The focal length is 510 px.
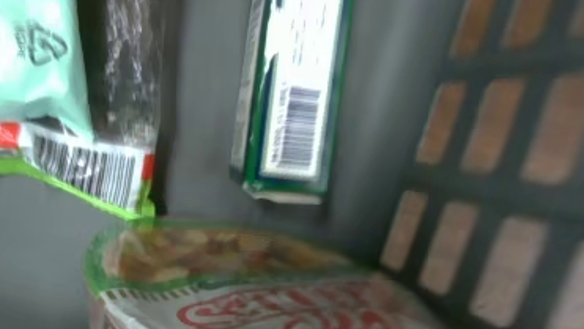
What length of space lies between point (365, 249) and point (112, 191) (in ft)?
0.297

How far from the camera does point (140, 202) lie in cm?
15.5

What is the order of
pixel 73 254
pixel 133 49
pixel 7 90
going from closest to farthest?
1. pixel 7 90
2. pixel 133 49
3. pixel 73 254

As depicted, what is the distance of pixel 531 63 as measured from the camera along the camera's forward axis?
0.456 feet

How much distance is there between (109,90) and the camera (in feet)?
0.464

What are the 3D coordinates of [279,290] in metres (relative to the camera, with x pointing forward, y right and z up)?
(0.128, -0.003, -0.032)

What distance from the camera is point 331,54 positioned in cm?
15.2

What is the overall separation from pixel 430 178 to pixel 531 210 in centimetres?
4.3

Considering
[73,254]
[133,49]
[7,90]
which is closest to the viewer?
[7,90]

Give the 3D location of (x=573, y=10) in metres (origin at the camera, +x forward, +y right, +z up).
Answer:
(0.132, 0.065, 0.036)

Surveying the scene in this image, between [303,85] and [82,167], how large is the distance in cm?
6.8

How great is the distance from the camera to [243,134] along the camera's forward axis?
0.161 meters

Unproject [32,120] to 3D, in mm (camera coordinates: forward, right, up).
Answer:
(137, -73, 13)

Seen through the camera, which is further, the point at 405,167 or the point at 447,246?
the point at 405,167

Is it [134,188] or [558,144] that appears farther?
[134,188]

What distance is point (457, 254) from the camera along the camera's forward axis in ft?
0.464

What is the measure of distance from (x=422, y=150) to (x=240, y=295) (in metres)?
0.084

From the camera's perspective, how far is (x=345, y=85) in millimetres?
181

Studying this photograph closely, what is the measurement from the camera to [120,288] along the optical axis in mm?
110

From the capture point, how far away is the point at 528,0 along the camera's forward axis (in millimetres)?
148

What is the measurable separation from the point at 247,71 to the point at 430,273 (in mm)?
81

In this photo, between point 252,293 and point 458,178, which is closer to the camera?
point 252,293

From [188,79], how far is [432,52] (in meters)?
0.082
